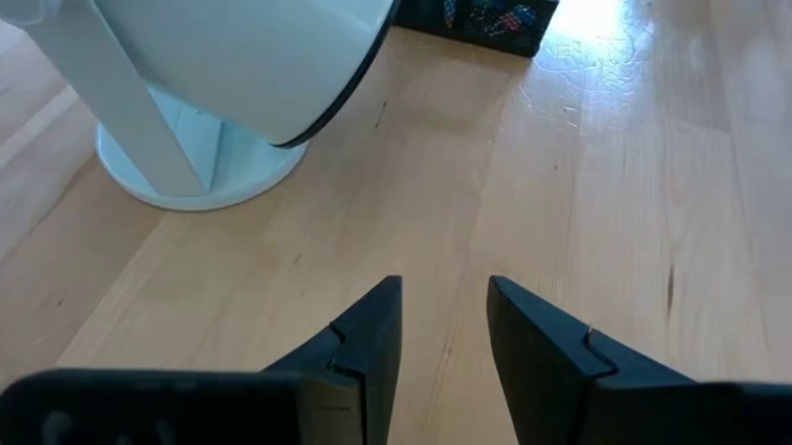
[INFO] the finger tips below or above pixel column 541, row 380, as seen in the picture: above
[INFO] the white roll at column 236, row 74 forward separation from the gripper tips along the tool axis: 0.042 m
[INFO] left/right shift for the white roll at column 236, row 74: 0.063 m left
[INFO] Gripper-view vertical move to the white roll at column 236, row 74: up
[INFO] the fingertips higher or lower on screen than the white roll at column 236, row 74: lower
